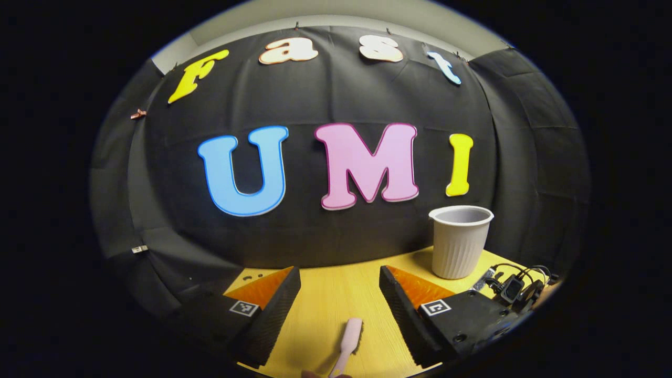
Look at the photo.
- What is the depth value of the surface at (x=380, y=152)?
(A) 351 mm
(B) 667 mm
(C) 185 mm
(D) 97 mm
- (A) 351 mm
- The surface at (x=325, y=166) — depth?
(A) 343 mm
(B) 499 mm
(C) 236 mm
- (A) 343 mm
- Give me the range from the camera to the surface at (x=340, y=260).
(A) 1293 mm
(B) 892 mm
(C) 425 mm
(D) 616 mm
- (C) 425 mm
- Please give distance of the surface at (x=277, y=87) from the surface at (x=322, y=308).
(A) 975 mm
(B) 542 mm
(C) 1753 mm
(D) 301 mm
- (B) 542 mm
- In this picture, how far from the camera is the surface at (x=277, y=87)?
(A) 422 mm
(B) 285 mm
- (B) 285 mm
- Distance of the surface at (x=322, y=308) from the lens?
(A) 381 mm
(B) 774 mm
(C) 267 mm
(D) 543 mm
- (C) 267 mm
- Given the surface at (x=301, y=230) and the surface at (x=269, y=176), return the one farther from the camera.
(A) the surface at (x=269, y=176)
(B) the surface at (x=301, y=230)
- (B) the surface at (x=301, y=230)
